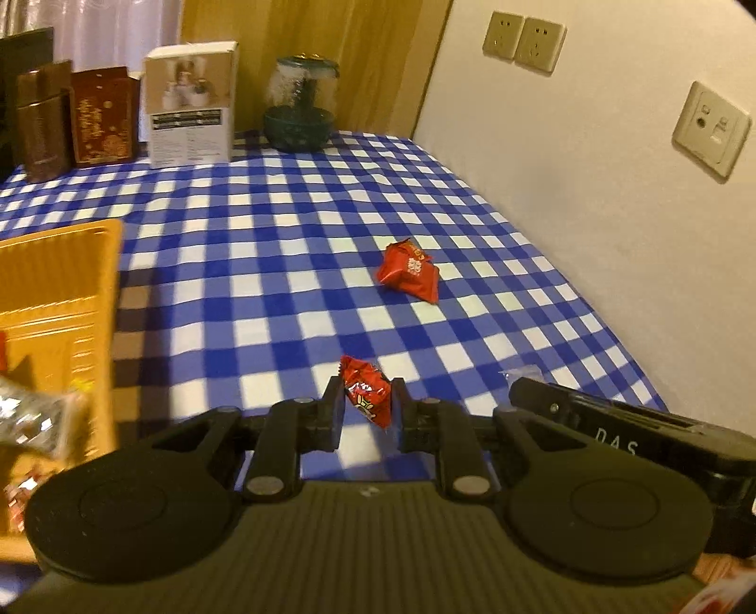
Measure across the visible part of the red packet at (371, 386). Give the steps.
Physical size ≈ 1.8 cm
Opposite edges: (351, 401), (384, 377)
Apparent size = √((384 - 351)² + (401 - 377)²) = 41 px
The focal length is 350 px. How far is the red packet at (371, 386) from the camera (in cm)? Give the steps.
Distance from the camera = focal length × physical size / apparent size = 350 × 1.8 / 41 = 15.4 cm
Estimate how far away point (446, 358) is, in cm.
29.6
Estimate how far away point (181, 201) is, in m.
0.395
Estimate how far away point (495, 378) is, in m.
0.290
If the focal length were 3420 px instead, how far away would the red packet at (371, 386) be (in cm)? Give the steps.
Distance from the camera = focal length × physical size / apparent size = 3420 × 1.8 / 41 = 150.1 cm
